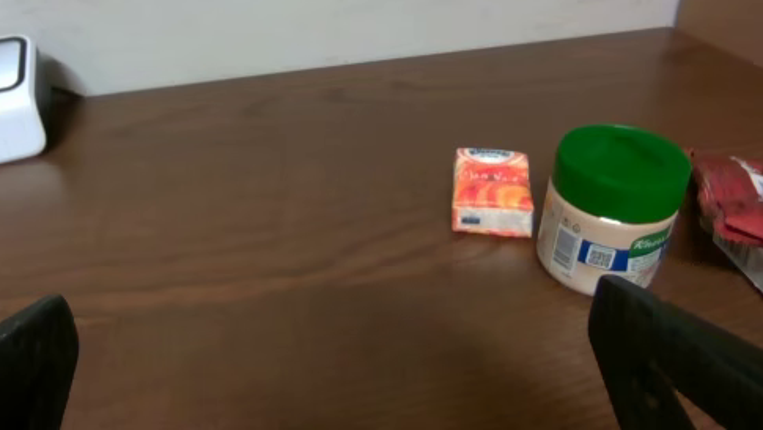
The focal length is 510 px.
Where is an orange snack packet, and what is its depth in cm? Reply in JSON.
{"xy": [491, 200], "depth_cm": 34.2}
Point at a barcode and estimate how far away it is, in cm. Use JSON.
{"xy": [568, 241], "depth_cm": 29.3}
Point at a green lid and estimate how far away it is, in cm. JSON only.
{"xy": [620, 170], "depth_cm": 27.1}
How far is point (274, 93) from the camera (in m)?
0.560
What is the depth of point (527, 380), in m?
0.257
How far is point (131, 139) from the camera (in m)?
0.496
